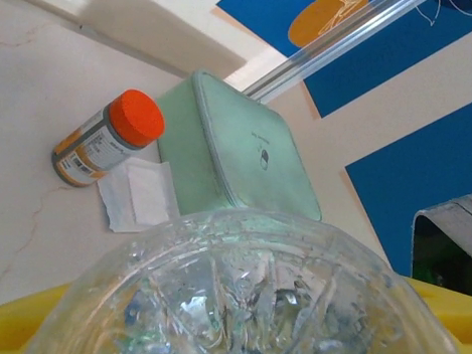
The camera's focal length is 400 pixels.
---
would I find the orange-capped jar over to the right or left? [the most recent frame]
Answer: Left
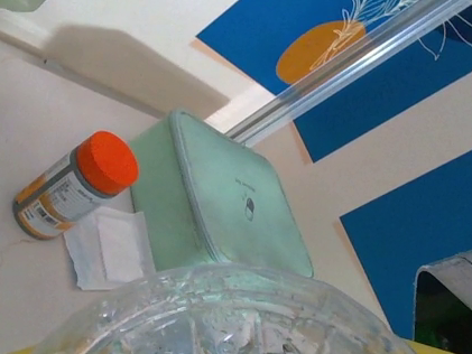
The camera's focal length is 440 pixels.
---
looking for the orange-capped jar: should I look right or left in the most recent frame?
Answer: Left
